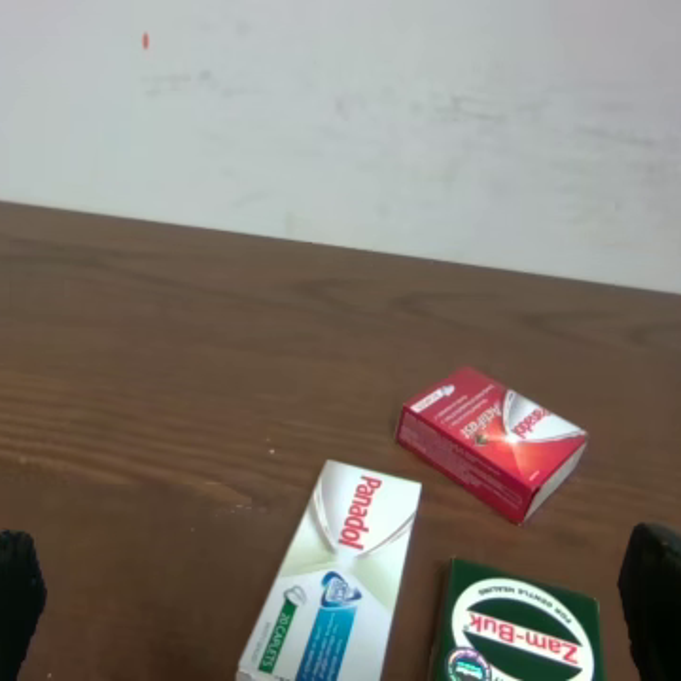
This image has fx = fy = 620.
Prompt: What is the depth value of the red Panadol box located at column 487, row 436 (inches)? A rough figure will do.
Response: 13 in

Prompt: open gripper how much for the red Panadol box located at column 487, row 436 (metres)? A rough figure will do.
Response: 0.09 m

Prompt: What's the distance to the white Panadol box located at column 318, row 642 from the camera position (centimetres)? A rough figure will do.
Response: 23 cm

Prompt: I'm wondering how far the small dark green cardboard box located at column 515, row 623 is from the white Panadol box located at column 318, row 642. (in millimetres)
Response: 83 mm

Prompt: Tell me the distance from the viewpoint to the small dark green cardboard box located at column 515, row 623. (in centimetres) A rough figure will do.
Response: 25 cm

